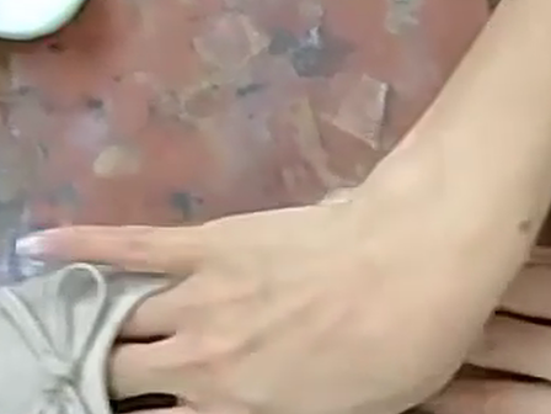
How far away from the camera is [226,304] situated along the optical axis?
0.303 metres

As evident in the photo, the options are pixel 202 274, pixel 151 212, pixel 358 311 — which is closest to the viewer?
pixel 358 311

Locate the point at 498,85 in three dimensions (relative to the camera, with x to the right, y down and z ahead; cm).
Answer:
(6.9, -3.7, 28.4)

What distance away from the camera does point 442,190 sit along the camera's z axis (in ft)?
0.917

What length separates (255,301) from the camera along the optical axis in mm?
298

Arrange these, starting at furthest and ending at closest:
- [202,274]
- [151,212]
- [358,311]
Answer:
[151,212], [202,274], [358,311]

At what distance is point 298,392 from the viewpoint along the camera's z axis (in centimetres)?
29.3

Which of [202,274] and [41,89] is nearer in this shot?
[202,274]

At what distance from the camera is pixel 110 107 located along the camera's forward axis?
1.267 feet

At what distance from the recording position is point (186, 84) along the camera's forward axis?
1.278ft

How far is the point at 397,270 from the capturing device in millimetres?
277

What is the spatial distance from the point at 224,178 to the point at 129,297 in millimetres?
72

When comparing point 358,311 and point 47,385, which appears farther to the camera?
point 47,385

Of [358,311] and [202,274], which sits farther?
[202,274]

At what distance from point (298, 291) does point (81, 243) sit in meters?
0.079

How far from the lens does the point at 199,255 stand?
315 mm

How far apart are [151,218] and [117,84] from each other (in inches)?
2.31

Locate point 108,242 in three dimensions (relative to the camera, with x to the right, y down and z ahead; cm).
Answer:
(-5.5, 1.1, 32.2)

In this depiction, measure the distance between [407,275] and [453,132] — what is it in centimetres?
4.6

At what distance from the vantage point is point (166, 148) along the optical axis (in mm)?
381

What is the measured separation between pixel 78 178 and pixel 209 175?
51 millimetres

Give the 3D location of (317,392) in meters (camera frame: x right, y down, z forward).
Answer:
(0.013, 0.055, 0.291)

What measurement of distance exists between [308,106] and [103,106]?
0.083 meters
